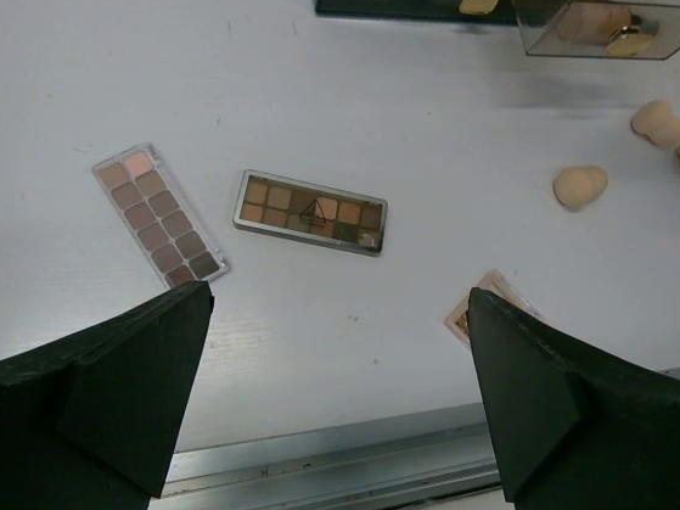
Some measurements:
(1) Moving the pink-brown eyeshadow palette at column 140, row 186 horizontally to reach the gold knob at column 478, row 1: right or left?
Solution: right
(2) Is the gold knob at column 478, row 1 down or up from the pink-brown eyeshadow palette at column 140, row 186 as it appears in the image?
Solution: up
